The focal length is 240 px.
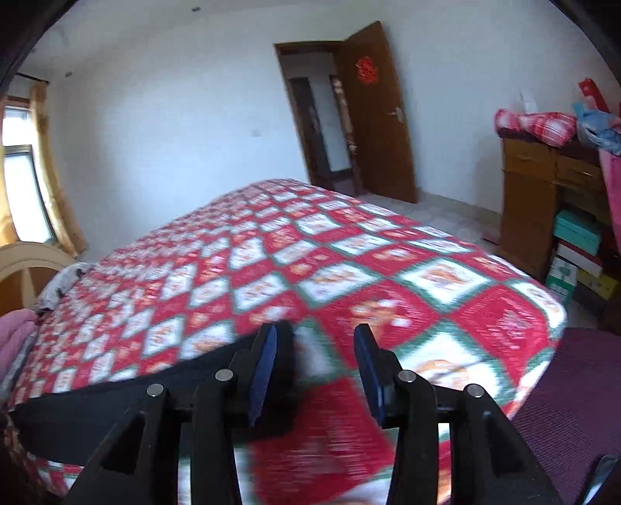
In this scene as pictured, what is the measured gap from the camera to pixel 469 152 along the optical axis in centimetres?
145.7

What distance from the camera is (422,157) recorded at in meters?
1.96

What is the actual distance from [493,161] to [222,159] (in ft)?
8.01

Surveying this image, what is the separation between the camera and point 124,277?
70.8 centimetres

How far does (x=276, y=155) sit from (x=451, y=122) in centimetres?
175.2

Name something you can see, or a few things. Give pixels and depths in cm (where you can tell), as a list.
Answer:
- pants (128,400)
- wooden cabinet (543,202)
- brown door (372,116): 216.9 cm

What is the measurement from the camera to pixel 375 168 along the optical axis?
2614mm

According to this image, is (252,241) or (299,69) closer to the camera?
(252,241)

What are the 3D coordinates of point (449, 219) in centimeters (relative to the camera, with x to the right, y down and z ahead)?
(118.6, -42.0, 179.7)

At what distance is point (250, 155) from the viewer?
2205 mm

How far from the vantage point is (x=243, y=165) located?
2.22 metres

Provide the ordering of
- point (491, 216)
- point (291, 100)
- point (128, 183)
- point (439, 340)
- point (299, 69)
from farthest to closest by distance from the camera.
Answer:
point (299, 69) > point (291, 100) > point (128, 183) > point (491, 216) > point (439, 340)

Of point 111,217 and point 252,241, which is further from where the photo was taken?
point 111,217

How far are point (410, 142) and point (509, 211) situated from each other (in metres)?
1.42

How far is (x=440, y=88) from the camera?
1338 millimetres

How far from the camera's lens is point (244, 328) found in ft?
0.97

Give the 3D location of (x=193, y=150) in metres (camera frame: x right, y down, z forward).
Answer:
(-1.185, -1.155, 1.943)

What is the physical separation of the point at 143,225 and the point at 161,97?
1.35 meters
